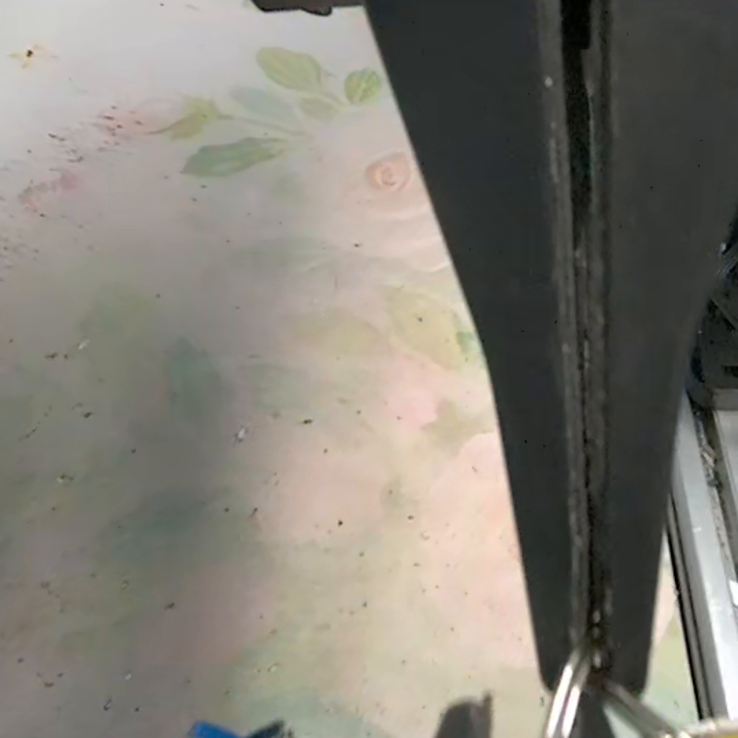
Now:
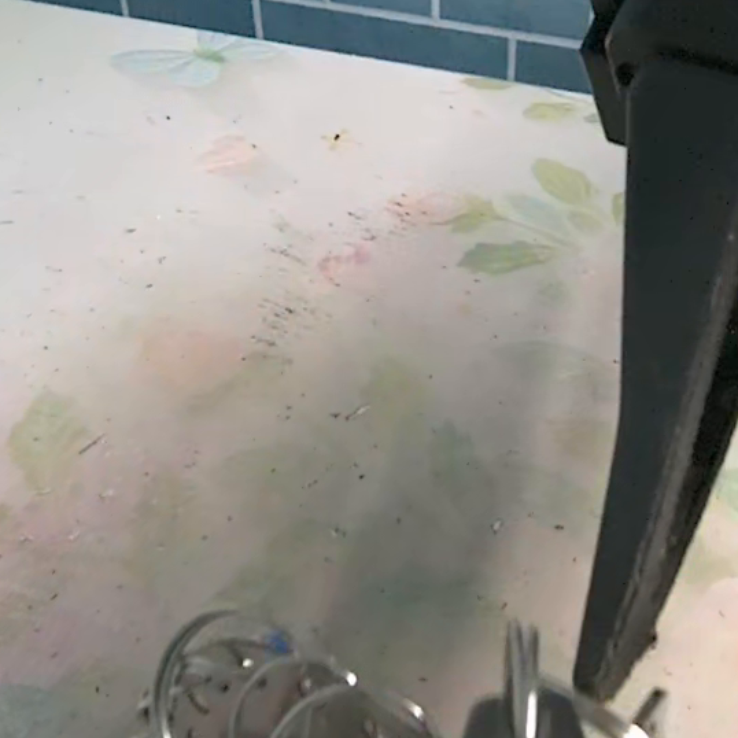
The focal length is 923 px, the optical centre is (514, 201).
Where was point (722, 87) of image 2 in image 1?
moved
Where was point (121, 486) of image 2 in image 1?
out of view
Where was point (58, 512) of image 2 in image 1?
out of view
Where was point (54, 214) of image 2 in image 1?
out of view
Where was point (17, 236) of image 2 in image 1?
out of view
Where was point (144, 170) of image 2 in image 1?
out of view
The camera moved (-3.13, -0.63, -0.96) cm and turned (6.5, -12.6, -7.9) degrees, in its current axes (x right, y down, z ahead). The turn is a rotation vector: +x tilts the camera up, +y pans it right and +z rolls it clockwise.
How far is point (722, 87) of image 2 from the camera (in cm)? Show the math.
Match in image 1: it moved, so can't triangulate
Depth ≈ 11.8 cm
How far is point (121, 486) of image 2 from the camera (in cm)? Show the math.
Match in image 1: out of view, so can't triangulate
Depth ≈ 35.3 cm
